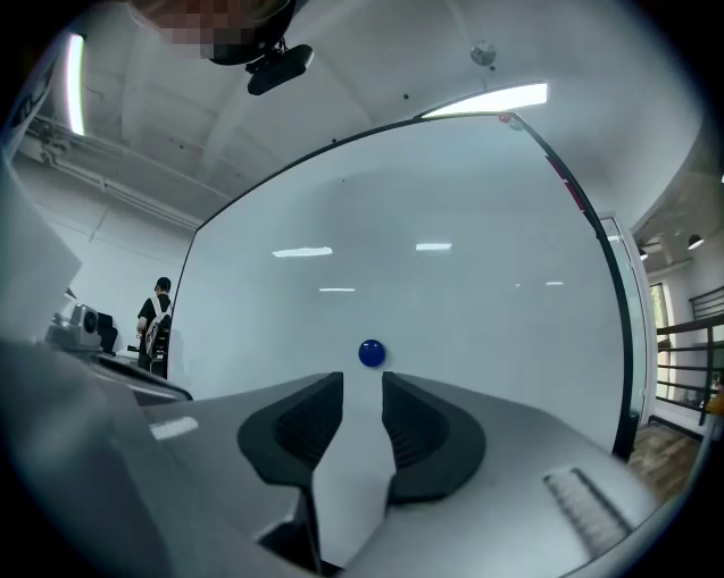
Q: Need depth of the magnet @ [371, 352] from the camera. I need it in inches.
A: Somewhere near 7.2 in.
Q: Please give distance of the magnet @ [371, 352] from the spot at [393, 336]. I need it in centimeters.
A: The distance is about 3.0 cm.
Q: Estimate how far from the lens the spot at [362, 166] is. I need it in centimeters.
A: Approximately 27.8 cm.
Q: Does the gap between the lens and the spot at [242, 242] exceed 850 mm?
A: No.
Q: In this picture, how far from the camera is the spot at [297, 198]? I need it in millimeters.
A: Depth: 319 mm.
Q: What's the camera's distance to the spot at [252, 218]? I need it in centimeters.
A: Maybe 37.0 cm.
